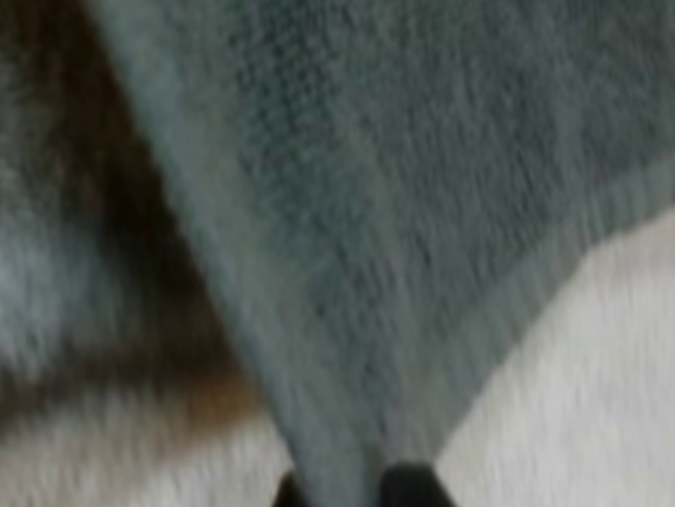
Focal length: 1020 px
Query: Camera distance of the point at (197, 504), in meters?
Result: 0.157
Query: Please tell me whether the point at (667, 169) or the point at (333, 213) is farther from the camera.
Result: point at (667, 169)
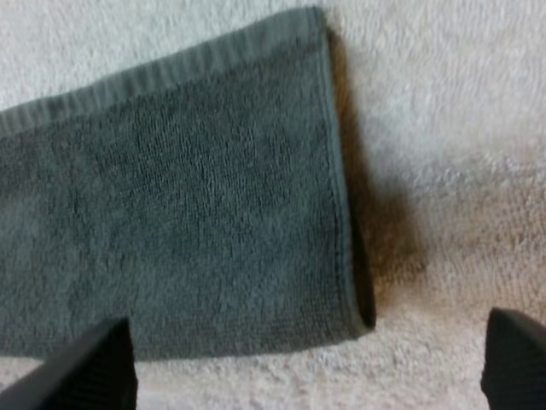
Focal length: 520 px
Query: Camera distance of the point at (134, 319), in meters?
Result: 0.259
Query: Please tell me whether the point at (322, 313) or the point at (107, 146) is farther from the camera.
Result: point at (107, 146)
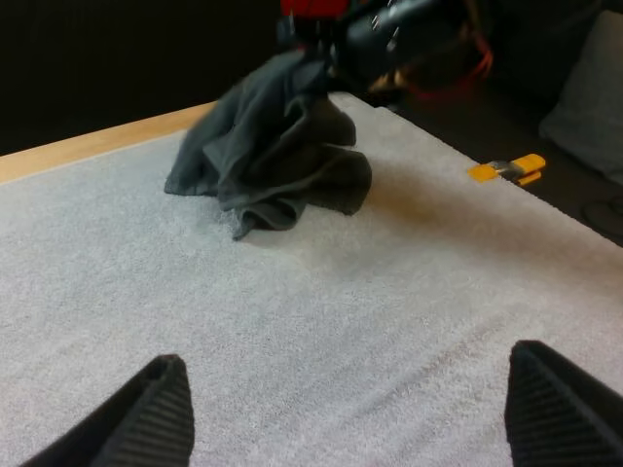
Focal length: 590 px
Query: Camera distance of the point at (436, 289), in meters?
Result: 0.577
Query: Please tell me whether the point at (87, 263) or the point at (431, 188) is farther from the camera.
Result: point at (431, 188)
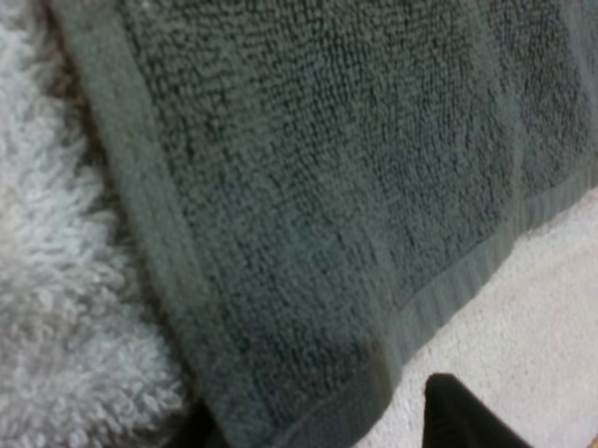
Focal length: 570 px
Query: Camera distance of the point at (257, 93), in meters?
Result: 0.091
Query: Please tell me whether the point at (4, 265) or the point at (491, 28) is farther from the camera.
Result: point at (491, 28)
